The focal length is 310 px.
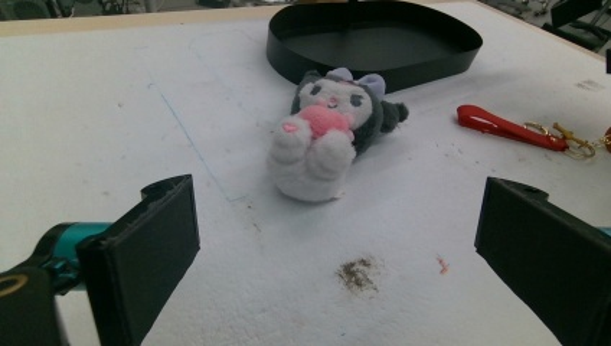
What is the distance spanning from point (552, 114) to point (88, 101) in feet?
1.518

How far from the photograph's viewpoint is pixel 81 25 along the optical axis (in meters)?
0.329

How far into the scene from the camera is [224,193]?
0.201m

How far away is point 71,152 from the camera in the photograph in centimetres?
20.4

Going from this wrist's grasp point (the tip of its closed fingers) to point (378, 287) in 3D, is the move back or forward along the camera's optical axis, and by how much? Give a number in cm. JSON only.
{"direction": "forward", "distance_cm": 6.1}

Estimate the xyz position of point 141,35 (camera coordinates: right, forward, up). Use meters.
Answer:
(-0.171, 0.325, 0.144)

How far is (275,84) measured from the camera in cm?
30.1

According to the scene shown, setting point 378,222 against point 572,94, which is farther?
point 572,94

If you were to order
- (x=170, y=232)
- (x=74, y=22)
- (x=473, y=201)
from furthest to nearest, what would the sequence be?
(x=74, y=22) > (x=473, y=201) > (x=170, y=232)

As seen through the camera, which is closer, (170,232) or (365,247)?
(170,232)

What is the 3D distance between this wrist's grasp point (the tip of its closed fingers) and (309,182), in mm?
67

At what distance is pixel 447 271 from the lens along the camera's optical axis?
18.8 centimetres

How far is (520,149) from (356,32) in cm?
24.6

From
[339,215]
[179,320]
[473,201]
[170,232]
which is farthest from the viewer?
[473,201]

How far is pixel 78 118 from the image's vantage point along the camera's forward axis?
0.226 metres

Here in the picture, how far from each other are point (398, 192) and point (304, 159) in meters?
0.089

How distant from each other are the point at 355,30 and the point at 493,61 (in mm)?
200

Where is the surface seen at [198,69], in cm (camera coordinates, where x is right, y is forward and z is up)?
(-10.2, 29.6, 9.8)

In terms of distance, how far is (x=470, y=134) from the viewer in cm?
29.6

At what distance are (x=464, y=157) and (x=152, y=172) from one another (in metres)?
0.247

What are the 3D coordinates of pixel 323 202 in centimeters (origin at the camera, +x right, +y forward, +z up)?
(1.2, 21.0, -2.0)

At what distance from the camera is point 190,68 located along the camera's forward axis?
11.63 inches

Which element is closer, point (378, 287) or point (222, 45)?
point (378, 287)

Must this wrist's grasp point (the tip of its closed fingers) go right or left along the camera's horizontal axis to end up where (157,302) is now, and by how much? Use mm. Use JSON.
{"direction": "left", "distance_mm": 43}

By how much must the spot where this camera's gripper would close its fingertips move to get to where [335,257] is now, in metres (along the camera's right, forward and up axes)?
(0.008, 0.069, -0.042)

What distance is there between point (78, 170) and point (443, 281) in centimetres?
23.3

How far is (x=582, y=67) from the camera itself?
1.570 ft
